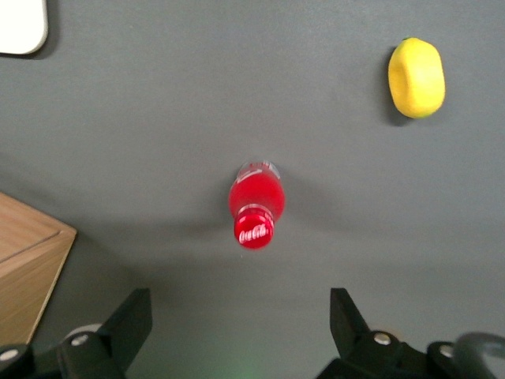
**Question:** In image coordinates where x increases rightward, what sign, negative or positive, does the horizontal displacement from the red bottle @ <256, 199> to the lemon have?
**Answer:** Positive.

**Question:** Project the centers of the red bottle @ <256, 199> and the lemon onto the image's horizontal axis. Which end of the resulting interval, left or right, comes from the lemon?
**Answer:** Right.

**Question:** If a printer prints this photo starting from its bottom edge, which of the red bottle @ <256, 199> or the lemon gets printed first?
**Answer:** The red bottle.

